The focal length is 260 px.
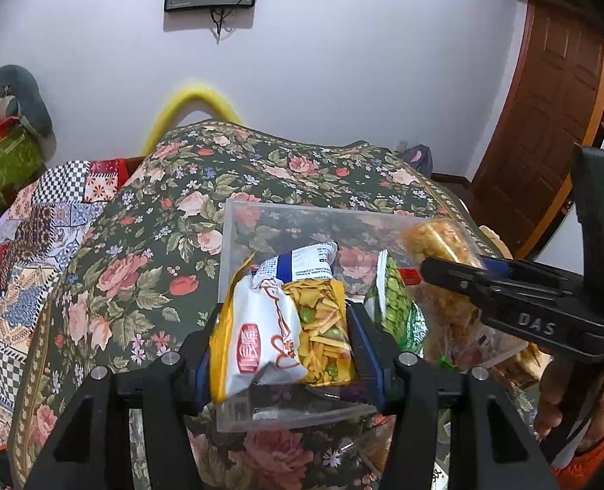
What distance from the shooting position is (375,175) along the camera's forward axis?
490mm

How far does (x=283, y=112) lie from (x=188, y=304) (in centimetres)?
124.7

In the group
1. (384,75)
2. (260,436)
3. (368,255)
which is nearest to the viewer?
(260,436)

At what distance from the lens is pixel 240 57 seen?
3.066ft

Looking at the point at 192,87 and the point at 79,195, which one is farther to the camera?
the point at 192,87

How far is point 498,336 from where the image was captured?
0.567ft

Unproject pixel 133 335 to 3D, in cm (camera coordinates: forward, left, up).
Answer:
(16.9, 13.7, -7.5)

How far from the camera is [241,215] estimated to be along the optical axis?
192 mm

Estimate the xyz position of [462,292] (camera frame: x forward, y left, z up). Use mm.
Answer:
(129, -95, -28)

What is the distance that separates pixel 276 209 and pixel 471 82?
192.5 cm

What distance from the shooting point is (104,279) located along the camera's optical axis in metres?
0.206

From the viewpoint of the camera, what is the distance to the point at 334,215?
209 mm

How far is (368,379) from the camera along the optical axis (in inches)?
3.02

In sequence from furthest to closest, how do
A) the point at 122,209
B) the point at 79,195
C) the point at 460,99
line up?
the point at 460,99 > the point at 79,195 > the point at 122,209

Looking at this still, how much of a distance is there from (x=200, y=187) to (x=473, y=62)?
190.5 cm

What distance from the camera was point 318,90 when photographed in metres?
1.156

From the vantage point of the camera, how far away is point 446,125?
147.4cm

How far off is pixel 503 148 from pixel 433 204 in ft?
5.762

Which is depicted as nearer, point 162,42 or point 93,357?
point 93,357

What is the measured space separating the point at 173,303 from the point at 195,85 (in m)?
1.186

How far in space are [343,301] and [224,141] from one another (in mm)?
440

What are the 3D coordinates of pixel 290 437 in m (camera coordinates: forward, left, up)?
(0.144, 0.007, -0.136)
